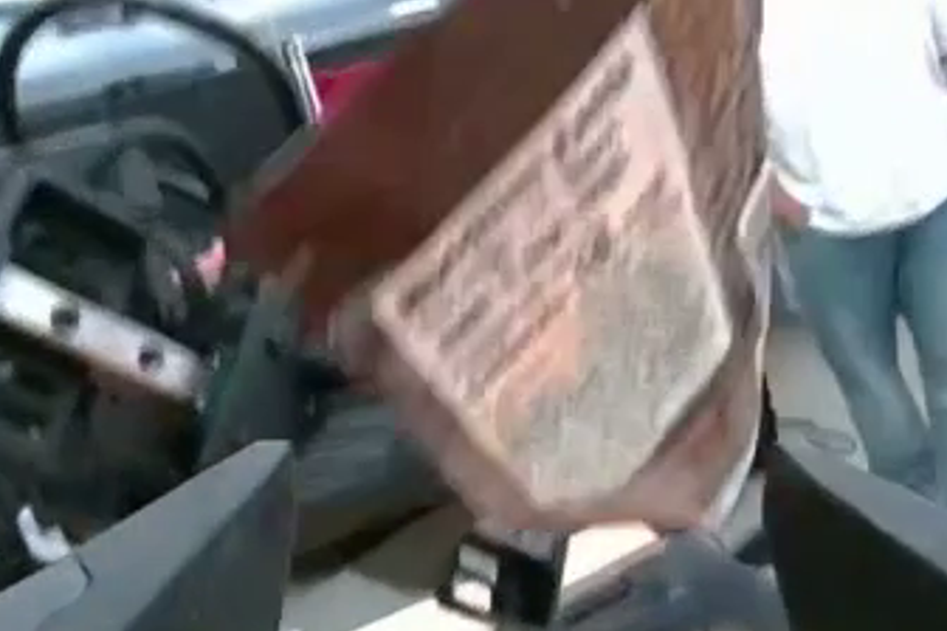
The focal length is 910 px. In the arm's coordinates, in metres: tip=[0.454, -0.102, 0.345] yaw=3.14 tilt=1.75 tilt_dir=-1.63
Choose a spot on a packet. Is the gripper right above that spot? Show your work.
Packet: pixel (517, 249)
Where the gripper would land: (533, 474)
Error right in the image ~ 0.006 m
Error up in the image ~ -0.005 m, ignoring height (the point only appears above the landing spot because of the viewpoint)
Image right, in the arm's axes = (cos(yaw), sin(yaw)) = (cos(3.14), sin(3.14)) = (-1.000, 0.002)
Image up, in the arm's axes = (-sin(yaw), cos(yaw)) = (-0.002, -1.000)
Move = error right * image right + error up * image up = 0.006 * (-1.000, 0.002) + (-0.005) * (-0.002, -1.000) = (-0.006, 0.005) m
Target = tip + move = (0.454, -0.102) + (-0.006, 0.005) = (0.448, -0.097) m
Length of the move = sqrt((-0.006)**2 + 0.005**2) = 0.008 m
Lined up (within 0.02 m)? 0.008 < 0.02, so yes
